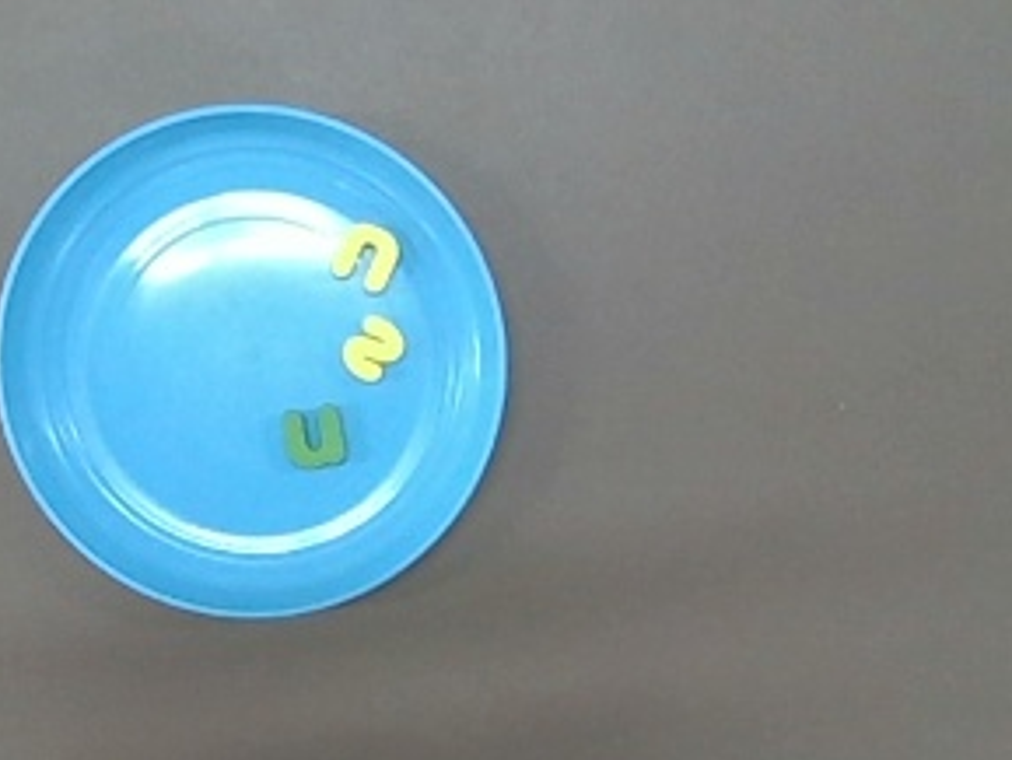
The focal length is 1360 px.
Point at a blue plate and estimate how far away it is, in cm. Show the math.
Pixel: (246, 323)
Edges: (250, 106), (250, 614)
Span in pixels = 614 − 106 = 508 px
Real span ≈ 19.6 cm
Distance from the camera = focal length × real span ÷ span in pixels = 1360 × 19.6 ÷ 508 = 52.5 cm
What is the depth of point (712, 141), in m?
0.537
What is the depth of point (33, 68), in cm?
53.0
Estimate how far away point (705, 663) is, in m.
0.569
